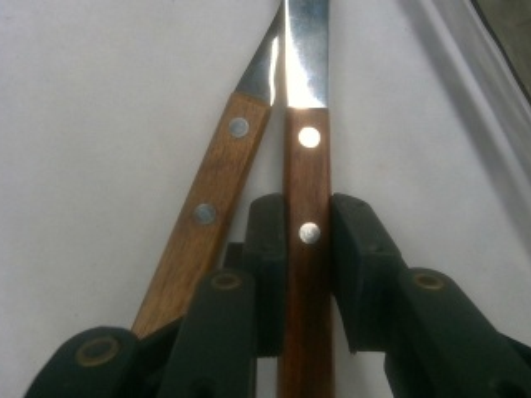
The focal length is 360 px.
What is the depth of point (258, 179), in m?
0.116
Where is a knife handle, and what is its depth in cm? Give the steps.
Pixel: (191, 252)
Endpoints: (182, 211), (226, 230)
Span in pixels = sqrt((226 - 182)^2 + (230 - 211)^2) = 48 px
True span: about 1.4 cm
Depth = focal length * true span / span in pixels = 360 * 1.4 / 48 = 10.5 cm
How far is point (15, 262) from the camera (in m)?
0.110
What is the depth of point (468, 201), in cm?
11.6
